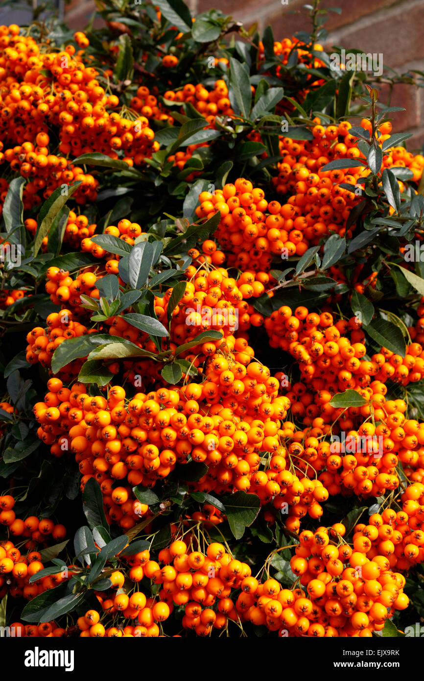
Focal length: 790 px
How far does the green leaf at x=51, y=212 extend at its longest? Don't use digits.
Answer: four centimetres
